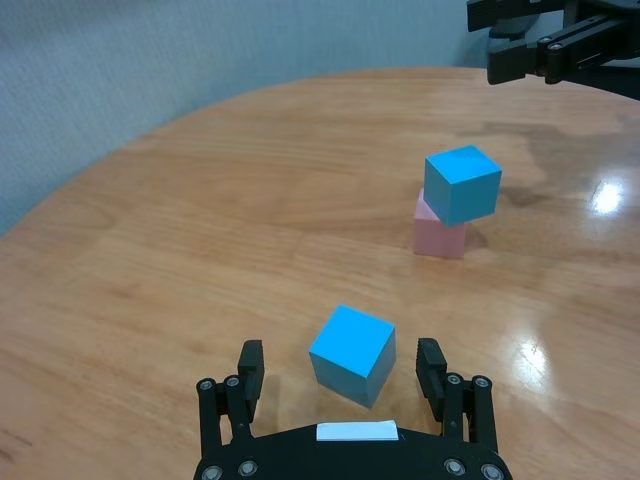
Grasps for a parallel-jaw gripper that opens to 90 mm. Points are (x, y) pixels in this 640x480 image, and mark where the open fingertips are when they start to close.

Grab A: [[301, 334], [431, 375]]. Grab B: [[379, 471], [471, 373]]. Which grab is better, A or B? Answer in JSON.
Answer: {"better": "A", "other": "misses"}

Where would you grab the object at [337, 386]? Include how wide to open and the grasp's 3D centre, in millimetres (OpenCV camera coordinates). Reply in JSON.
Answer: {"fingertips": [[304, 329], [414, 413]], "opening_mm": 70, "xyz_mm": [19, 60, 193]}

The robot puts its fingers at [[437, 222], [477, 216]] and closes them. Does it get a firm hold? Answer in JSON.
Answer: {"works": false, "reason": "too_narrow"}

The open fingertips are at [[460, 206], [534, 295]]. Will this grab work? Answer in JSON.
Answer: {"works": false, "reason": "finger_hits_object"}

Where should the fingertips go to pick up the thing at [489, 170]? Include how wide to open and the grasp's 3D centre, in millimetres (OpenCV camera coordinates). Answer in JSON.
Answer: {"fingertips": [[392, 235], [513, 188]], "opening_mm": 82, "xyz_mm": [82, -19, 230]}

